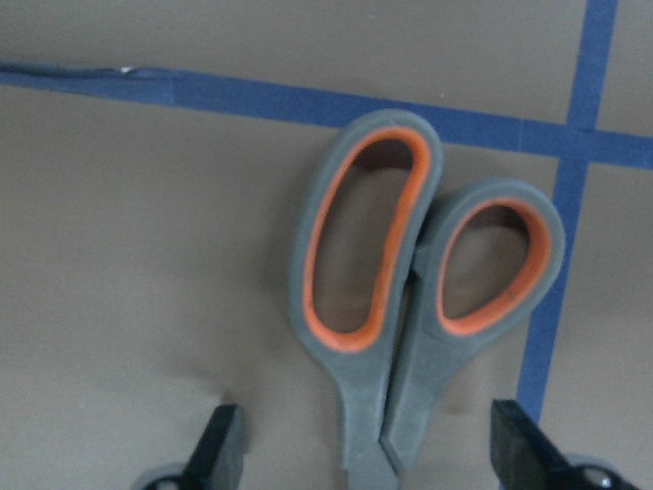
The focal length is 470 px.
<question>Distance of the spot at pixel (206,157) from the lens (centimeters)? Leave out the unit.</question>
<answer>13.4</answer>
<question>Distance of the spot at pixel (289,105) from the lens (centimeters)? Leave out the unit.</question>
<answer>13.4</answer>
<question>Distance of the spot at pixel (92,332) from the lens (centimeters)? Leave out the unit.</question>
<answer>13.7</answer>
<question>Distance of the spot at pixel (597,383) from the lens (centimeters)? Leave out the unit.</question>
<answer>15.8</answer>
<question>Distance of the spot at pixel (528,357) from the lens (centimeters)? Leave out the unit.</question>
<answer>15.3</answer>
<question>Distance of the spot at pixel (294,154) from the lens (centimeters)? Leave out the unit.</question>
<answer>13.6</answer>
